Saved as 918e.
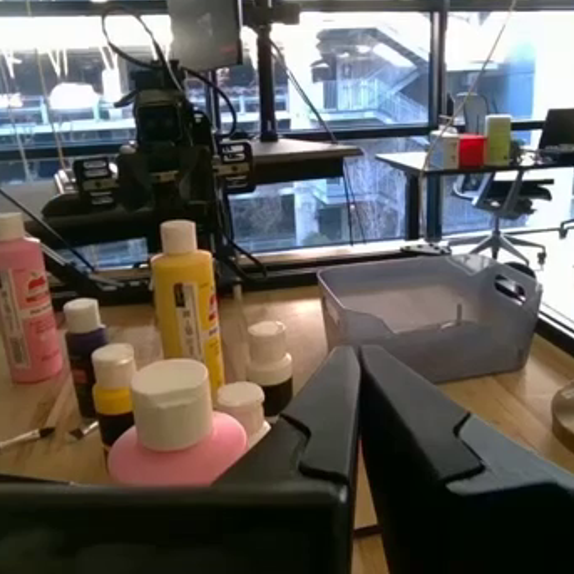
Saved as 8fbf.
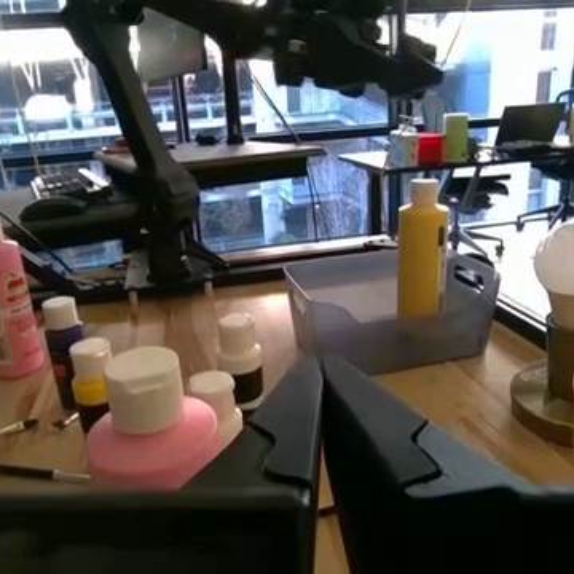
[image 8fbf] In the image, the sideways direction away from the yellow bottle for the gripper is left.
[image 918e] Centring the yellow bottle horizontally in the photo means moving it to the right.
